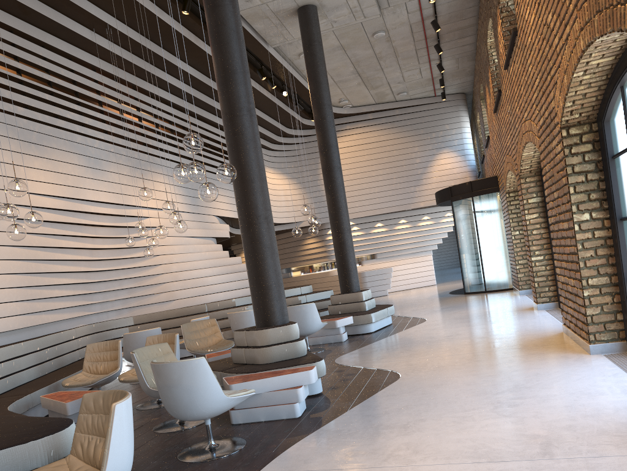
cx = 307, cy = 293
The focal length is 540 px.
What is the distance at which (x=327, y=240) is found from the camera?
60.6 ft

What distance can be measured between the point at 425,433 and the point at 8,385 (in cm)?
520

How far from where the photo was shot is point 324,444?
3.84 meters

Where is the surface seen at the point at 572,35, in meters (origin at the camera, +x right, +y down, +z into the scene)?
(2.09, -2.03, 4.26)

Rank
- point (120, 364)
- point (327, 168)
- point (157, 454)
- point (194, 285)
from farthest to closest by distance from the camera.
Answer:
point (194, 285)
point (327, 168)
point (120, 364)
point (157, 454)

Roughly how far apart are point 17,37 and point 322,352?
20.6ft

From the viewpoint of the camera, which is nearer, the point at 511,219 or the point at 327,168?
the point at 327,168

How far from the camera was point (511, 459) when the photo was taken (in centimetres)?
308

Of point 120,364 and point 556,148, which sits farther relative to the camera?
point 120,364

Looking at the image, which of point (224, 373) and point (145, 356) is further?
point (224, 373)

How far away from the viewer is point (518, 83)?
744cm

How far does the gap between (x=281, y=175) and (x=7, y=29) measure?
34.9 feet

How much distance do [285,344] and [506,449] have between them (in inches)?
111

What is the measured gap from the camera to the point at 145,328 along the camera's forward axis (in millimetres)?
10241

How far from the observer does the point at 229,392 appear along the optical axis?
14.3 ft

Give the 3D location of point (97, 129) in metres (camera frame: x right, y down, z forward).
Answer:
(-3.55, -2.78, 9.14)

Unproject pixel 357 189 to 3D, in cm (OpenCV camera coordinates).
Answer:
(167, -345, 1781)

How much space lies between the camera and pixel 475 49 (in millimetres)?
13844

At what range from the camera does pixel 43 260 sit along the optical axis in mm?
7827

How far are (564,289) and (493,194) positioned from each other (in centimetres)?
740

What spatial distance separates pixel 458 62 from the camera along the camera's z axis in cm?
1461

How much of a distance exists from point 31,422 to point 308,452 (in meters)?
1.84

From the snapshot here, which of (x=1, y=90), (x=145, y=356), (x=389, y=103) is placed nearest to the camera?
(x=145, y=356)
